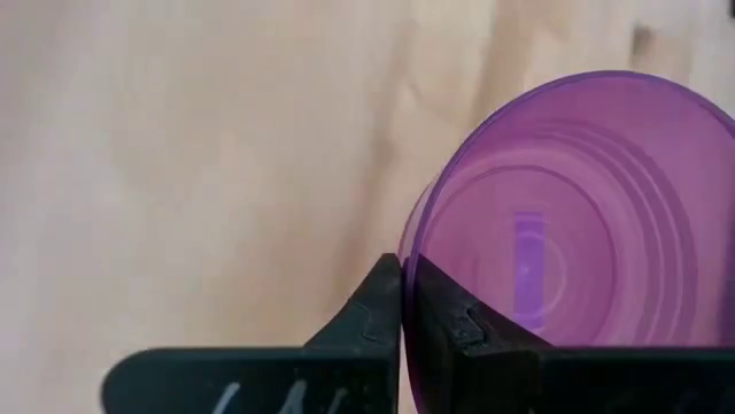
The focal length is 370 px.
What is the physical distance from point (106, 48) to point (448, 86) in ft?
0.52

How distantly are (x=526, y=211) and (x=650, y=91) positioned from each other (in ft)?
0.18

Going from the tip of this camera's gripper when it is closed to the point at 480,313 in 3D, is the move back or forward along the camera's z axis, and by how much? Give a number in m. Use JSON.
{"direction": "back", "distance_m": 0.041}

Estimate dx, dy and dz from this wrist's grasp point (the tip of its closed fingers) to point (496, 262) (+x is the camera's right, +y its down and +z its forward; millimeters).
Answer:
(38, 1, 31)

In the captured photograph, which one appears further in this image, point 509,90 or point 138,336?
point 509,90

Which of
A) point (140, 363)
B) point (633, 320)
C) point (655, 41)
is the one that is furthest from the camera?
point (655, 41)

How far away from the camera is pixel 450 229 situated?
5.42 inches

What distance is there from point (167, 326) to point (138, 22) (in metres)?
0.13

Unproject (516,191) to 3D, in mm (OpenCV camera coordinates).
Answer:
(56, -7, 141)

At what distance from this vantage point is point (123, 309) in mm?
148

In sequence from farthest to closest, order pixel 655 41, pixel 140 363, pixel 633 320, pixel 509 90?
pixel 655 41, pixel 509 90, pixel 633 320, pixel 140 363

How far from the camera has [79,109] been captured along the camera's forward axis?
0.502 ft

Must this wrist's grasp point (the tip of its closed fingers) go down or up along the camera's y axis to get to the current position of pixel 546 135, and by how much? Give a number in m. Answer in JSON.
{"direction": "up", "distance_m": 0.047}

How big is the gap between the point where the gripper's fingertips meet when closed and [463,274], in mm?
37

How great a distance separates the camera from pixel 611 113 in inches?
5.02

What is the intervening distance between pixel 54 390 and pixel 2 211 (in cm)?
7.2

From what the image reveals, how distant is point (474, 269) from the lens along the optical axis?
0.456 feet

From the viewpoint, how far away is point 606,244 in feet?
0.48

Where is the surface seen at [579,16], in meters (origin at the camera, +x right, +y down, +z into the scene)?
(0.127, -0.118, 0.223)

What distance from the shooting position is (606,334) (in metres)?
0.14

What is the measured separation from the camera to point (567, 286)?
14.4cm

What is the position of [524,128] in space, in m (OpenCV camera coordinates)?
(0.055, -0.030, 0.132)

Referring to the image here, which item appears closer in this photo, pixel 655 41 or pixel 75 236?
pixel 75 236

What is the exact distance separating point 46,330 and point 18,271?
0.082 ft

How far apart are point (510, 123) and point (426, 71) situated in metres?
0.08

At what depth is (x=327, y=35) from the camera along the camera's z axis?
7.21 inches

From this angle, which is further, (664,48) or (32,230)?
(664,48)
